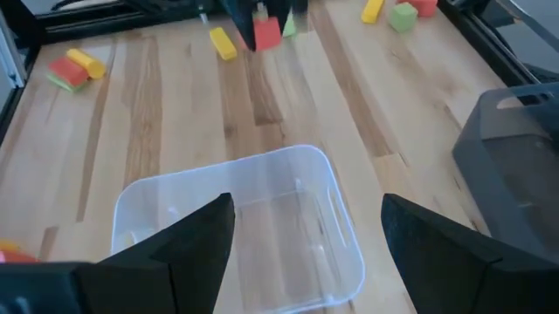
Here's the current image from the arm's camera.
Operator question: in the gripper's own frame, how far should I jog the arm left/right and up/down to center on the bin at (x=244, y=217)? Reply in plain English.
Go 55 mm left and 119 mm down.
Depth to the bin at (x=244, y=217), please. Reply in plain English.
I'd estimate 322 mm.
